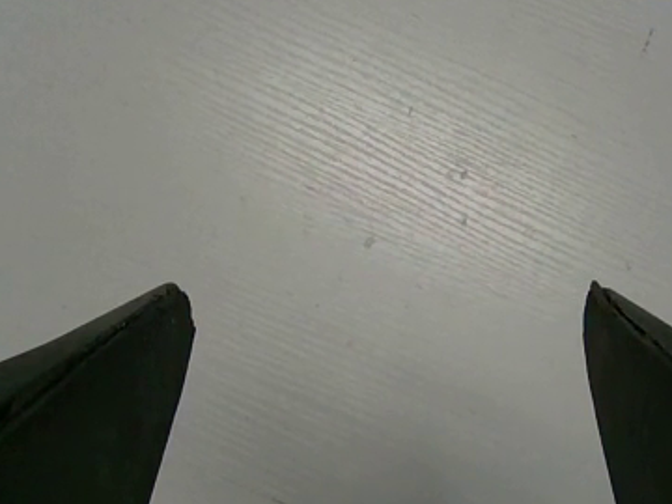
For this image, determine the depth of pixel (36, 370). Use cm.
=> Estimated at 10.3 cm.
Along the viewing direction, how far away is pixel (81, 40)? Use cm.
=> That's 38.4 cm.
Looking at this photo, what's the depth of pixel (58, 111)? Use cm.
=> Close to 38.3 cm.
So how far away from us is pixel (366, 391) in this picture? Use cm.
=> I'd estimate 35.3 cm.
the depth at pixel (480, 413)? Use cm.
=> About 34.6 cm.
What's the straight distance from pixel (486, 66) over to pixel (480, 413)? Use cm.
=> Close to 17.0 cm.
Could you estimate how far pixel (486, 66) is from the camera? Use cm.
=> Close to 35.7 cm.
From the camera, how far is pixel (258, 202)? Use cm.
=> It's 36.7 cm away.
